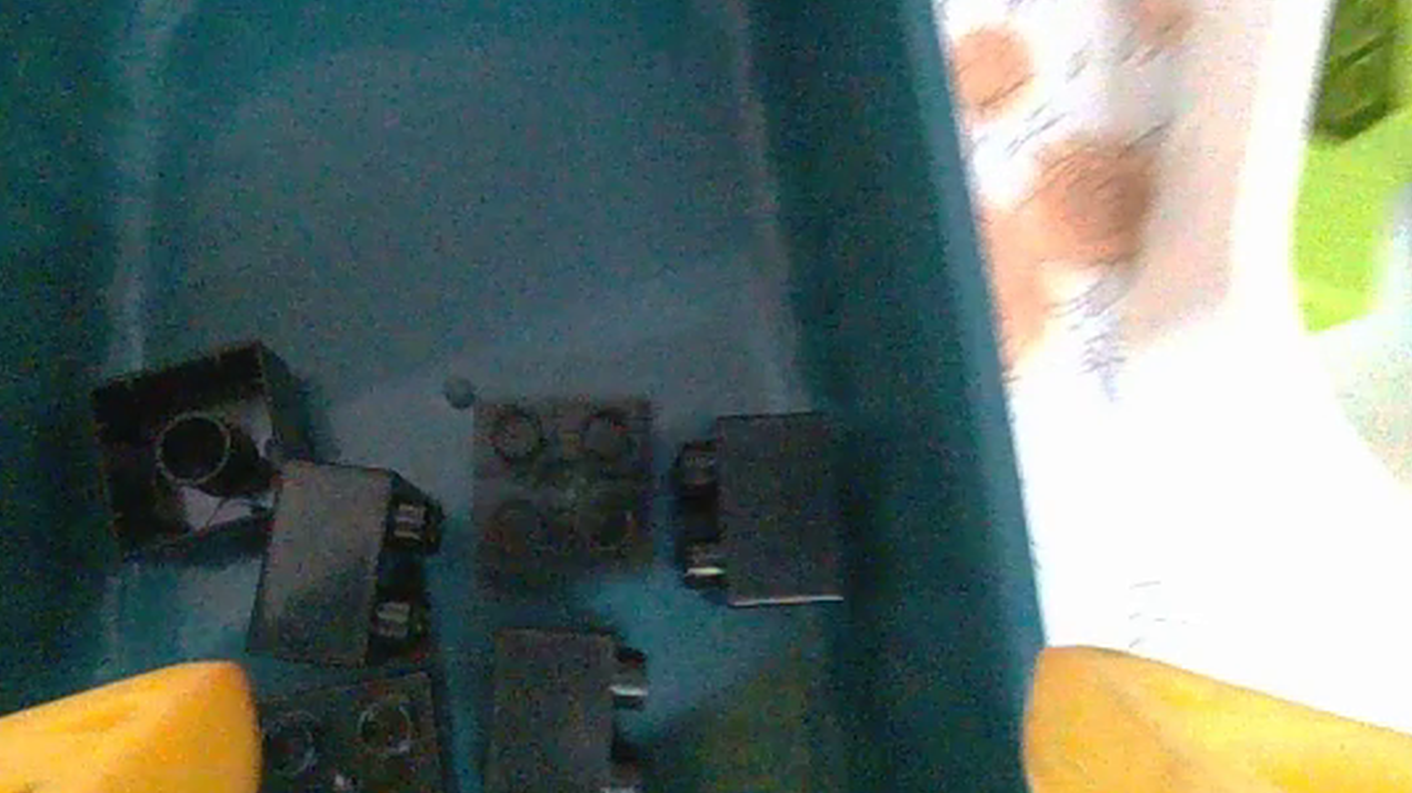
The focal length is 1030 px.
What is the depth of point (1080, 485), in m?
0.21
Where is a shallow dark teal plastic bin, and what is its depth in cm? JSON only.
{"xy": [419, 40], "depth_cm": 22.4}
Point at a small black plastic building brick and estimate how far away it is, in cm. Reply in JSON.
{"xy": [342, 601], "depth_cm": 16.3}
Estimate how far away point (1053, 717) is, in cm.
8.8
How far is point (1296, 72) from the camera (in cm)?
16.0
